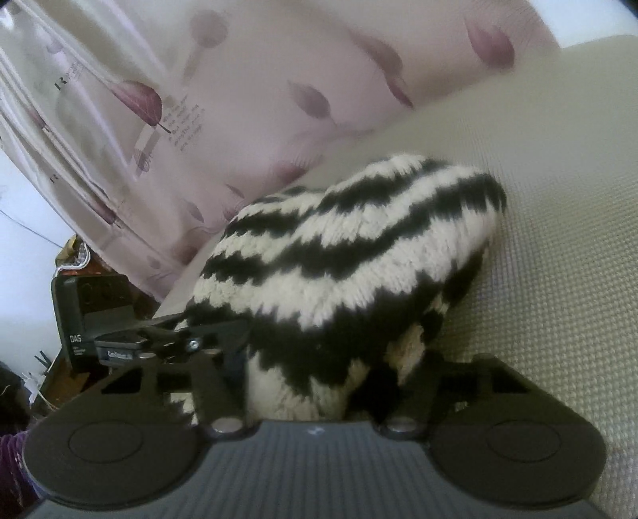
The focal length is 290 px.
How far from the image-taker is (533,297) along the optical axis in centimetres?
10.1

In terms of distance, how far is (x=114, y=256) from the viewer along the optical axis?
1.101 m

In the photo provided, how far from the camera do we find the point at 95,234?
3.437ft

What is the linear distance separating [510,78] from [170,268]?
1061 mm

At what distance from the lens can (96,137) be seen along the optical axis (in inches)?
24.78

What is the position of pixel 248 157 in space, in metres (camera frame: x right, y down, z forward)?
(-0.130, -0.212, 0.560)

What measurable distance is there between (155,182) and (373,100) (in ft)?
2.054

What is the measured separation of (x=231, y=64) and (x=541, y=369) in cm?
55.6

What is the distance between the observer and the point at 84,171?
0.667 metres

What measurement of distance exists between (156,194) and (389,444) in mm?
883

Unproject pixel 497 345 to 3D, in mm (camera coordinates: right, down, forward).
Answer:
(76, 34, 103)

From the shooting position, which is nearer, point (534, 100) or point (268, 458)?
point (268, 458)

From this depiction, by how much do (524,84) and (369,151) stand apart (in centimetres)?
23.2

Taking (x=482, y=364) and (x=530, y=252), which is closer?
(x=482, y=364)

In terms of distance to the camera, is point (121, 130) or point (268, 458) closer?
point (268, 458)

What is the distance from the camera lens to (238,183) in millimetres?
615

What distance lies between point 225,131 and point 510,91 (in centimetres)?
48.9

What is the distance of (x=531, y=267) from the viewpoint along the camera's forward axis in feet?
0.363

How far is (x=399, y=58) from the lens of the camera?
0.322 m

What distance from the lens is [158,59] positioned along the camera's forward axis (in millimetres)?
411

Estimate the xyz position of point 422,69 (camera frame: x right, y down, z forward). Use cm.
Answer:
(15.1, -26.6, 32.5)

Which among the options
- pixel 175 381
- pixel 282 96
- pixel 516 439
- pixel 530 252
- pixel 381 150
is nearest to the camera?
pixel 516 439

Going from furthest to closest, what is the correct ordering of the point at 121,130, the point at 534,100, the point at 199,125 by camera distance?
the point at 121,130 → the point at 199,125 → the point at 534,100
